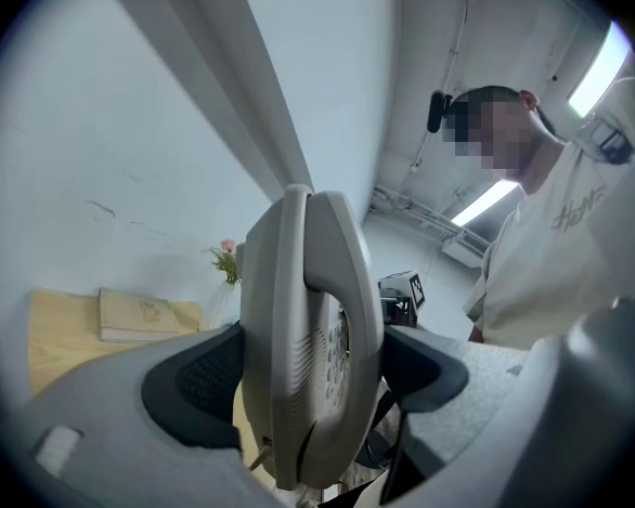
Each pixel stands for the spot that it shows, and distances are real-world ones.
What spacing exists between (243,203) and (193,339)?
26.91 inches

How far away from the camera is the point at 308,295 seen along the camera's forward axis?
0.251ft

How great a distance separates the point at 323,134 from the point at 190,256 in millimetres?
718

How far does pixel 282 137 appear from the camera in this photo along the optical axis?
520 millimetres

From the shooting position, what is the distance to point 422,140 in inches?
61.79

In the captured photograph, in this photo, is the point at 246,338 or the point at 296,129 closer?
the point at 246,338

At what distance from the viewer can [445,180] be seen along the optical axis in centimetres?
192.3

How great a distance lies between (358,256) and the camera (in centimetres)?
6.8

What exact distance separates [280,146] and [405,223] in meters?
3.513

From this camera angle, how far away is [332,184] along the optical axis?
37.83 inches

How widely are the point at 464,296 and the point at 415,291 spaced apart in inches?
165.56

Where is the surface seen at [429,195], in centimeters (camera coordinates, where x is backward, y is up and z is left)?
(-236.8, 99.2, -191.3)

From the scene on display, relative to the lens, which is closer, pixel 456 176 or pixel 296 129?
pixel 296 129

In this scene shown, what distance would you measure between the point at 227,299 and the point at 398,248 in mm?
3487

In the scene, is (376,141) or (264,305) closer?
(264,305)

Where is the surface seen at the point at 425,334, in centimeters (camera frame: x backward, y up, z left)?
(-6.1, -3.6, -4.8)

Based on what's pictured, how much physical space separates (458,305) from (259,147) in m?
4.396

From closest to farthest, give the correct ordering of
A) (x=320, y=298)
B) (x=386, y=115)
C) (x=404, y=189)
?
1. (x=320, y=298)
2. (x=386, y=115)
3. (x=404, y=189)

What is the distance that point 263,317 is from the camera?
0.071 m

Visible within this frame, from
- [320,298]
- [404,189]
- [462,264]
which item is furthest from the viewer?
[462,264]

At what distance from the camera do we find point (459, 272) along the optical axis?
3.002m

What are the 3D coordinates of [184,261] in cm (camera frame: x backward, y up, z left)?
(-49.6, -3.0, 47.6)

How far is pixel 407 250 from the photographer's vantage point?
3.275 m
